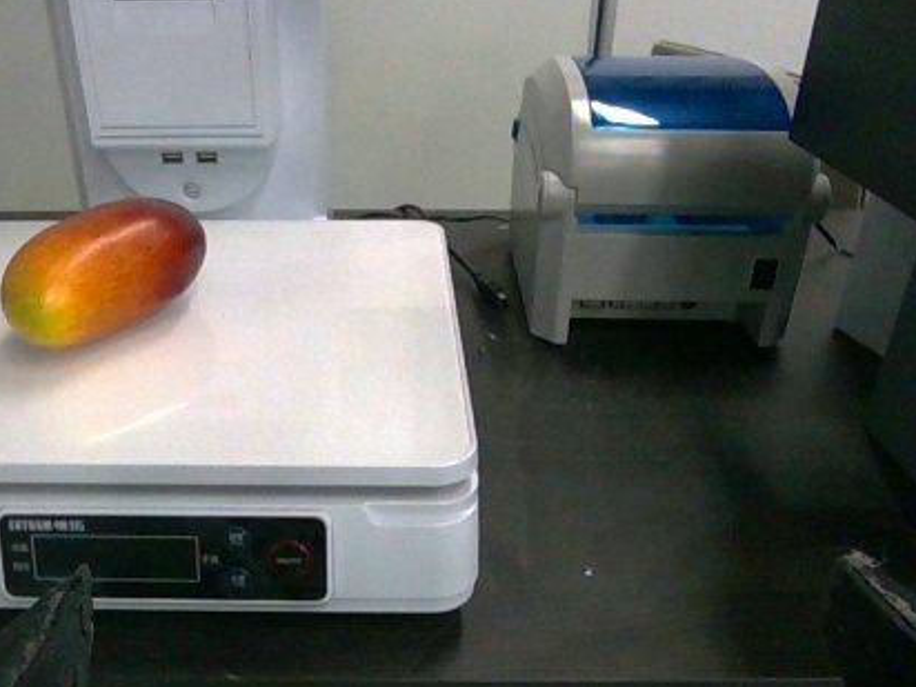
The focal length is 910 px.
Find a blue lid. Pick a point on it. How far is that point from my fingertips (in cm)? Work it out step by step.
Where the fingertips would meet: at (447, 608), depth ≈ 10.1 cm
Blue lid: at (697, 107), depth ≈ 56.6 cm
Ahead = object depth − fingertip depth = 56.6 − 10.1 = 46.5 cm
Right of the fingertips ≈ 19.8 cm
Down from the fingertips ≈ -20.9 cm
Straight-line distance = √(ahead² + right² + down²) = √(46.5² + 19.8² + (-20.9)²) = 54.7 cm
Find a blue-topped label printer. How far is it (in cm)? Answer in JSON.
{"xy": [668, 201], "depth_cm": 57.5}
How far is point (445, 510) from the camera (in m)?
0.372
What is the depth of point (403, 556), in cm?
37.8
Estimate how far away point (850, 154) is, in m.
0.466
